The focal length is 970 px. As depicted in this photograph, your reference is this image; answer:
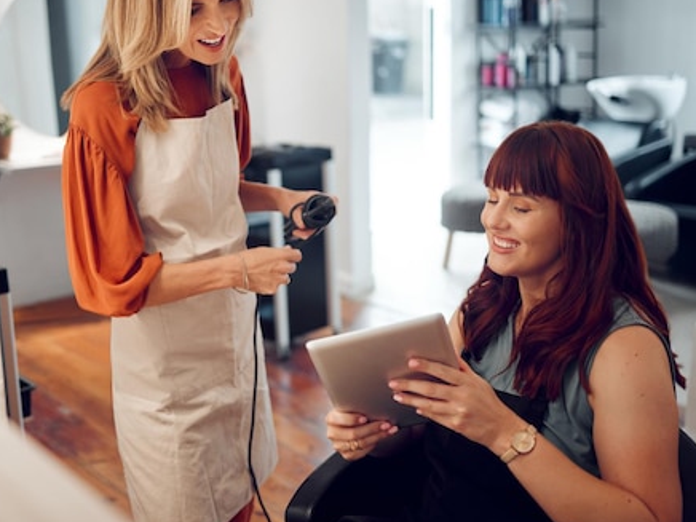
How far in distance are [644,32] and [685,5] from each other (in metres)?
0.34

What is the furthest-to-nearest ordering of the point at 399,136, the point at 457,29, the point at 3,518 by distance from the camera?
the point at 399,136 → the point at 457,29 → the point at 3,518

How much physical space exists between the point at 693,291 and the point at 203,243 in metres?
3.65

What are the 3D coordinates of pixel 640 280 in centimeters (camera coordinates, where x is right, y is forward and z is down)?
(41, 137, 3)

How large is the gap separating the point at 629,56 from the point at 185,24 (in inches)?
233

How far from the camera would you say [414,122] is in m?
8.59

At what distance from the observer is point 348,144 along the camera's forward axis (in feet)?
14.0

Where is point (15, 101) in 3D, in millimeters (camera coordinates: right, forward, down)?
(-1443, 4097, -692)

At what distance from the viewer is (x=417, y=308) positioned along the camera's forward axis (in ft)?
14.2

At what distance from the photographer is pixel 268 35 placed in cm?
442

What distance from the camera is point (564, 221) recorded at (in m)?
1.36

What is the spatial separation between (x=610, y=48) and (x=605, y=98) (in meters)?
1.20

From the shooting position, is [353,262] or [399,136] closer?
[353,262]

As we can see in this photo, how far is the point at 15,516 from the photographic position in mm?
355

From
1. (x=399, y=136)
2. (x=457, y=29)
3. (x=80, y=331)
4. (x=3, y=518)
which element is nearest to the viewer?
(x=3, y=518)

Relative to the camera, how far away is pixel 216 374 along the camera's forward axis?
1555 millimetres

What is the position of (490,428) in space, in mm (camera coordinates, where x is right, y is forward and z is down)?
(181, 1251, 213)

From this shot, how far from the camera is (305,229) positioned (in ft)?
5.41

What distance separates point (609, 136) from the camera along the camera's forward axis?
5428mm

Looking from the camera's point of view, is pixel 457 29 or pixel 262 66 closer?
pixel 262 66

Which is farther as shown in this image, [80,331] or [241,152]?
[80,331]

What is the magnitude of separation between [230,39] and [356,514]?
0.75 metres

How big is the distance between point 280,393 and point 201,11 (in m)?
2.15
